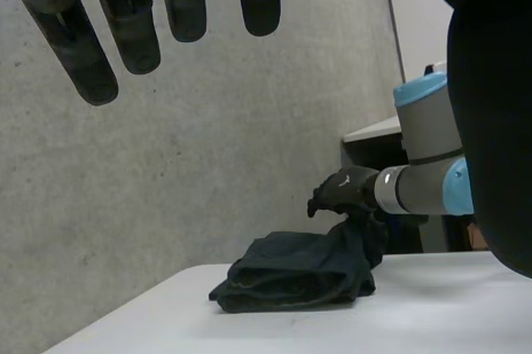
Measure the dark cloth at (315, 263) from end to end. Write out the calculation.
Physical size ≈ 23.4 cm
Opposite edges: (229, 276), (382, 254)
Size in the image = sqrt((382 - 229)^2 + (276 - 254)^2) = 155 px
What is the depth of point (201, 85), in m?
1.097
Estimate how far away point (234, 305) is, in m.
0.651
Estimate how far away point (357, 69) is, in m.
2.027
